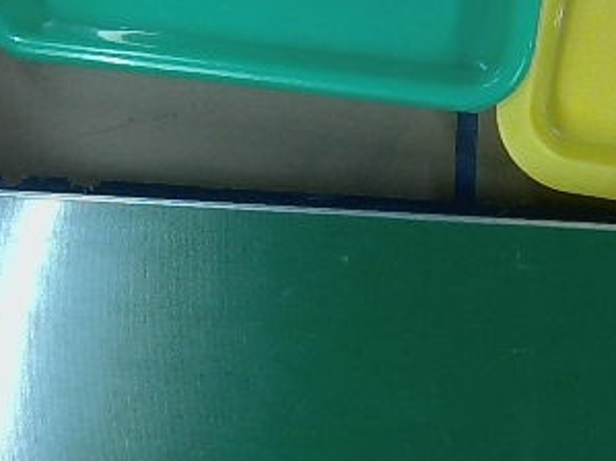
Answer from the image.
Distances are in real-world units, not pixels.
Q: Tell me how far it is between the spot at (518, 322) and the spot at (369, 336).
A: 60 mm.
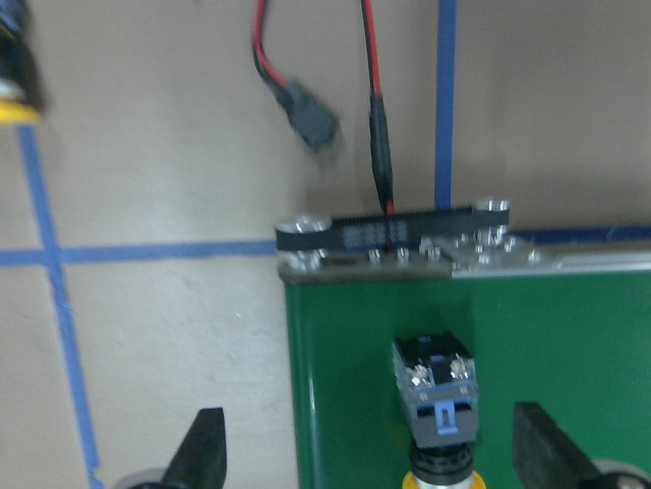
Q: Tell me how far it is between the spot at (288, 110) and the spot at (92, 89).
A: 122 mm.
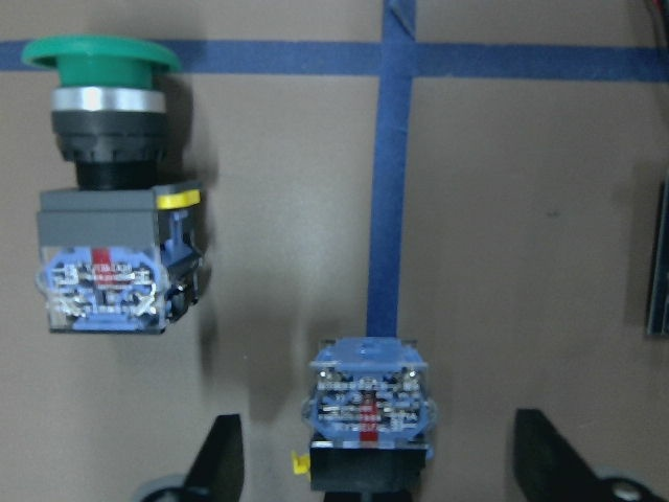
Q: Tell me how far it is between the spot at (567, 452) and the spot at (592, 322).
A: 55 mm.
